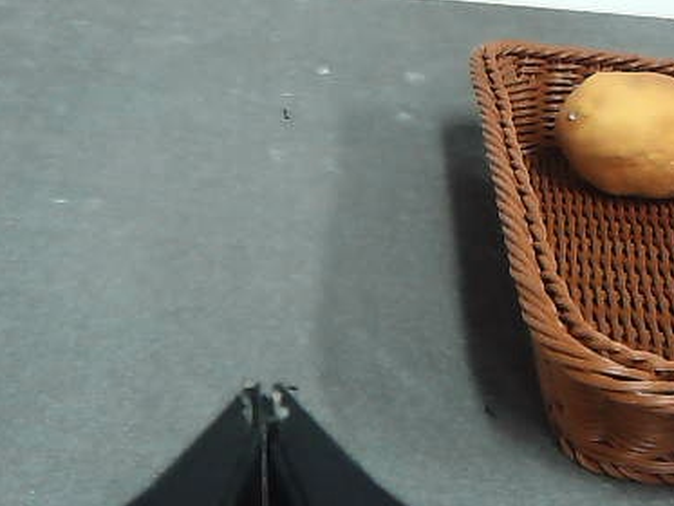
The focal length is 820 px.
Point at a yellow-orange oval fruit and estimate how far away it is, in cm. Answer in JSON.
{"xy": [638, 132], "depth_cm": 38.2}
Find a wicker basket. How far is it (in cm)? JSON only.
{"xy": [651, 400], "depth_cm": 22.7}
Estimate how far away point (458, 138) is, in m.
0.490
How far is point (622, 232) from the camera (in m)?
0.392
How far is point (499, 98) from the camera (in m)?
0.396
